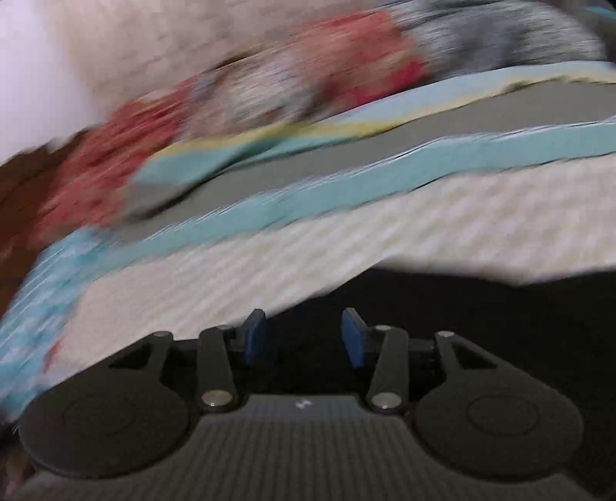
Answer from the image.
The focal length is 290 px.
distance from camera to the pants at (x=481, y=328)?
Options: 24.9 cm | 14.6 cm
14.6 cm
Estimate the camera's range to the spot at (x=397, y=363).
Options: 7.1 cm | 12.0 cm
7.1 cm
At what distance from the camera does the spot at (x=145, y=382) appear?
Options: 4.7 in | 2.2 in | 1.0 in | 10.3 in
2.2 in
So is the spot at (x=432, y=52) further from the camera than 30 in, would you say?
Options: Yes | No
No
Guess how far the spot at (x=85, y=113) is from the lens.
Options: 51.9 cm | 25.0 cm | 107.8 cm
107.8 cm
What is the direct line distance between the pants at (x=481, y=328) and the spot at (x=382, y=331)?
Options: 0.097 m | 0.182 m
0.097 m
